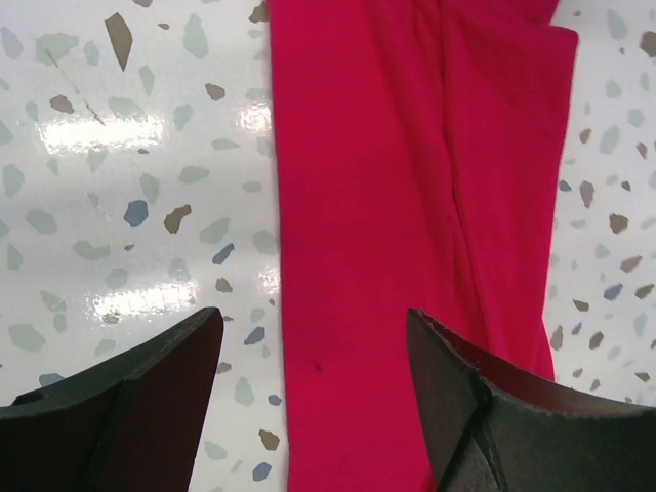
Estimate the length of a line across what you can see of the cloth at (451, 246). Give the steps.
Real size ≈ 18.6 cm
Opposite edges: (281, 246), (548, 246)
Size in the image = 548 − 281 = 267 px
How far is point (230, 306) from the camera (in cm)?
25.1
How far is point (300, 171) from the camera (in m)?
0.238
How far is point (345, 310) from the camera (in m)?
0.264
